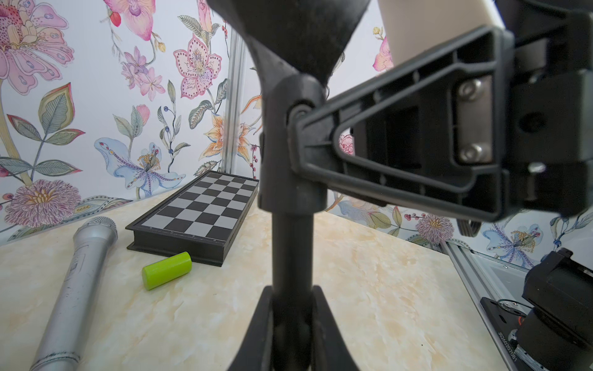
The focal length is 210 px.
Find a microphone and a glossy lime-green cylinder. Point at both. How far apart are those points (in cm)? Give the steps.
Microphone: at (77, 283), depth ≈ 23.9 cm
Glossy lime-green cylinder: at (166, 269), depth ≈ 29.0 cm
Difference across the image ≈ 7.3 cm
Depth difference = 29.0 − 23.9 = 5.1 cm
Straight-line distance = √(difference across the image² + depth difference²) = √(7.3² + 5.1²) = 8.9 cm
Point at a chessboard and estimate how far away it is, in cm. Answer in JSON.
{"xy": [205, 212], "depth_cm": 41.6}
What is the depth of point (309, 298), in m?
0.069
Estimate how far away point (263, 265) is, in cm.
36.9
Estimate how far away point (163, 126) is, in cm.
53.1
